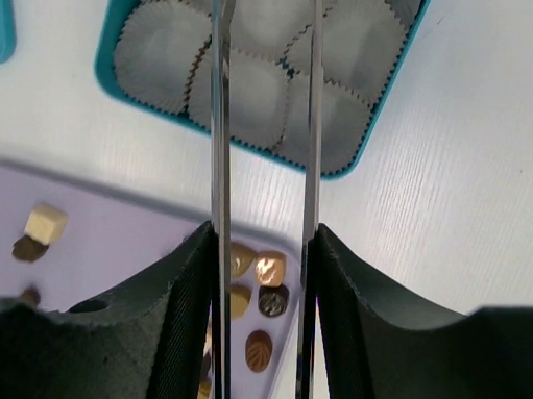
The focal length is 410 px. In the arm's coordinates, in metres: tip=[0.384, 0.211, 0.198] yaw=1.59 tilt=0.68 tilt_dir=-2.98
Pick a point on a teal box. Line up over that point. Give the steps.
Teal box: at (108, 68)
Going straight down, the gripper lands at: (289, 170)
Error right in the picture: about -0.124 m
Error up in the picture: about 0.066 m
Picture right, in the arm's axes = (cos(yaw), sin(yaw)) = (cos(1.59), sin(1.59)) = (-0.019, 1.000)
Picture up, in the arm's axes = (-sin(yaw), cos(yaw)) = (-1.000, -0.019)
Move = error right * picture right + error up * picture up = -0.124 * (-0.019, 1.000) + 0.066 * (-1.000, -0.019) = (-0.064, -0.125) m
Target = tip + move = (0.384, 0.211) + (-0.064, -0.125) = (0.320, 0.086) m
Length of the move = sqrt((-0.064)^2 + (-0.125)^2) = 0.140 m
Lined up already (within 0.02 m)? 0.140 >= 0.02, so no
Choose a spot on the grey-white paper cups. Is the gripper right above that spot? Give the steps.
Grey-white paper cups: at (156, 41)
Going straight down, the gripper lands at: (289, 170)
Error right in the picture: about -0.102 m
Error up in the picture: about 0.089 m
Picture right, in the arm's axes = (cos(yaw), sin(yaw)) = (cos(1.59), sin(1.59)) = (-0.019, 1.000)
Picture up, in the arm's axes = (-sin(yaw), cos(yaw)) = (-1.000, -0.019)
Move = error right * picture right + error up * picture up = -0.102 * (-0.019, 1.000) + 0.089 * (-1.000, -0.019) = (-0.087, -0.104) m
Target = tip + move = (0.384, 0.211) + (-0.087, -0.104) = (0.297, 0.107) m
Length of the move = sqrt((-0.087)^2 + (-0.104)^2) = 0.136 m
Lined up (within 0.02 m)? 0.136 >= 0.02, so no
